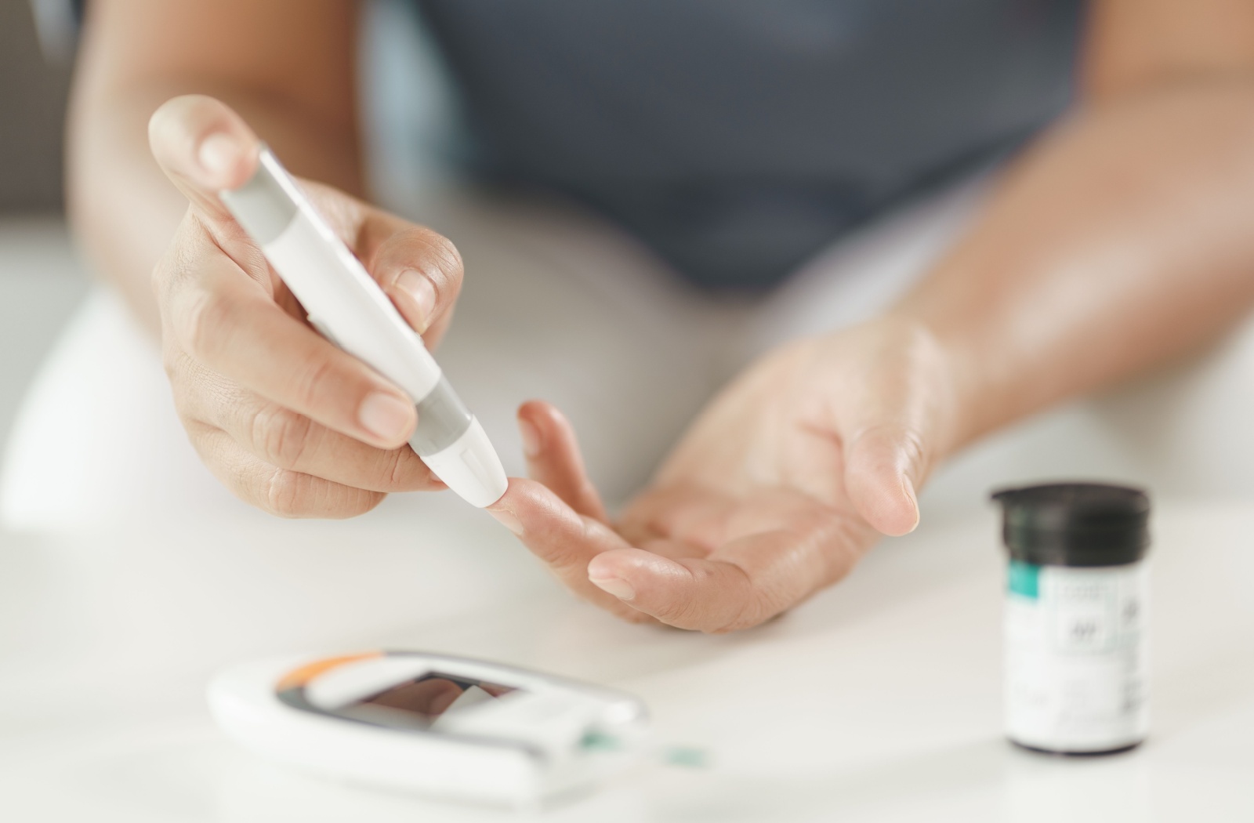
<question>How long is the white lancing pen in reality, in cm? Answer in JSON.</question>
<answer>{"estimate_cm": 8.4}</answer>
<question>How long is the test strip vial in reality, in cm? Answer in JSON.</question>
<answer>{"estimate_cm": 5.7}</answer>
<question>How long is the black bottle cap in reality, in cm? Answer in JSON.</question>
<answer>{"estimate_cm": 3.1}</answer>
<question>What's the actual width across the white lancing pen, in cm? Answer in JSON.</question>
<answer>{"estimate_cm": 1.4}</answer>
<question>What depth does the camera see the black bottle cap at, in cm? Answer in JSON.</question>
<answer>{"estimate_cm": 35.6}</answer>
